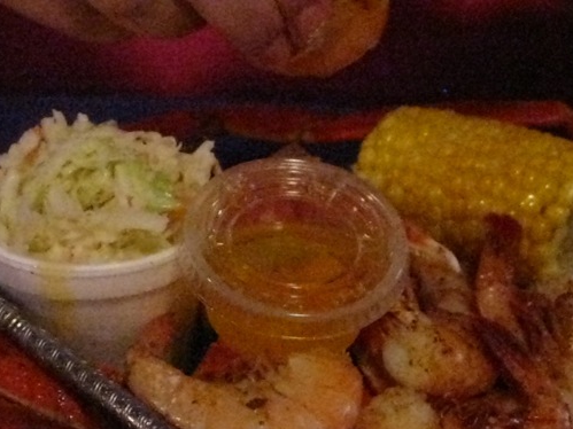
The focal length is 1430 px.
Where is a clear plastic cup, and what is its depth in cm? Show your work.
Location: (292, 255)
Edge pixels: (182, 246), (407, 264)
Apparent size = sqrt((407 - 182)^2 + (264 - 246)^2) = 226 px
Physical size: about 6.8 cm
Depth = focal length * physical size / apparent size = 1430 * 6.8 / 226 = 43.0 cm
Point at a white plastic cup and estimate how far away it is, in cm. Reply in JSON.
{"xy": [90, 296], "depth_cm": 42.0}
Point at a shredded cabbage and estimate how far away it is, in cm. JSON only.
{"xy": [90, 192], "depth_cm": 43.3}
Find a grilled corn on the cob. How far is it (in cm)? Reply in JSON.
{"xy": [494, 182], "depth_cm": 44.9}
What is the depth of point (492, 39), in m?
0.54
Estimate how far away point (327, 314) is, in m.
0.41
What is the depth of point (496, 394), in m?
0.42
